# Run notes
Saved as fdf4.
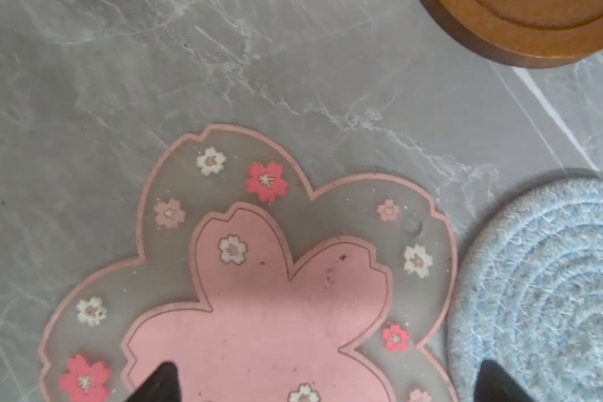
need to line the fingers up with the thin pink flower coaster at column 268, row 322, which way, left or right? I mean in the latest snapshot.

Left

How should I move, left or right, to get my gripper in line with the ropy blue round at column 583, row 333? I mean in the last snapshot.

Right

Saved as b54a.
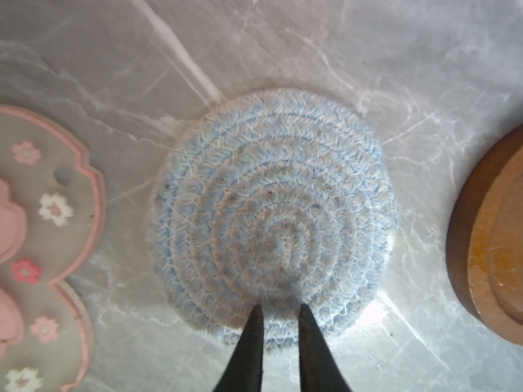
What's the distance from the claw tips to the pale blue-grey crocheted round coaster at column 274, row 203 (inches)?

Around 1.8 inches

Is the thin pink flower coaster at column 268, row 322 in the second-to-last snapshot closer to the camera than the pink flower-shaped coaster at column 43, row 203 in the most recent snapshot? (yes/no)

No

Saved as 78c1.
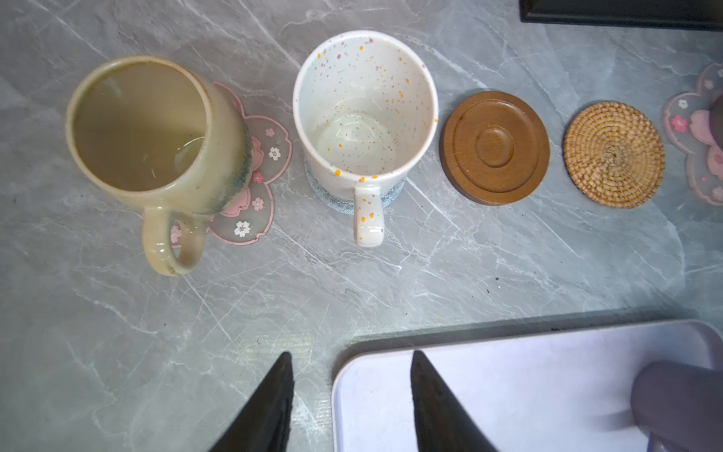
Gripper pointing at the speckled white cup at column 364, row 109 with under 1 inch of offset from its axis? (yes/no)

No

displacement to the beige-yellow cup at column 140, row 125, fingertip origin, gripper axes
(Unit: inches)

Left by 6.2 inches, then up by 2.5 inches, then forward by 5.6 inches

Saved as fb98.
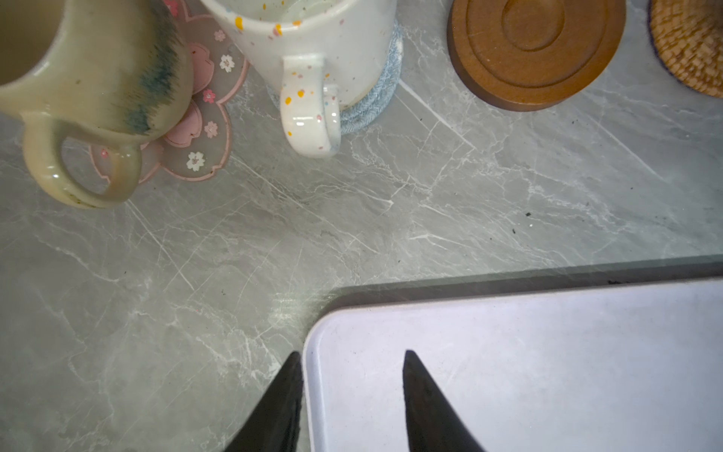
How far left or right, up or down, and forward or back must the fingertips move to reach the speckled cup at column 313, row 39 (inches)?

Left by 0.5 inches, then up by 4.0 inches, then forward by 2.1 inches

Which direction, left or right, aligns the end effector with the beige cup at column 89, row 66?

Left

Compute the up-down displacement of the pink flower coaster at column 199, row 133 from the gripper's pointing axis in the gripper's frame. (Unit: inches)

Up by 2.2 inches

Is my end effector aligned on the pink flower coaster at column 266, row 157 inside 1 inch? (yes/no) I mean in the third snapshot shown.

No

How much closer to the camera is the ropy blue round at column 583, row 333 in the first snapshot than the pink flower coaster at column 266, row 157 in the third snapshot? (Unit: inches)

4.1 inches

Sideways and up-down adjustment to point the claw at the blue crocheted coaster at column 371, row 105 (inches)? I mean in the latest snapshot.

Right by 0.6 inches, then up by 3.0 inches

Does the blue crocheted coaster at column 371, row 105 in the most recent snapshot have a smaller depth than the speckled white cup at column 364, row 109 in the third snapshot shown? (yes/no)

Yes

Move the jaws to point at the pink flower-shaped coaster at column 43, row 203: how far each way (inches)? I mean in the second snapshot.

Left by 3.6 inches, then up by 1.8 inches

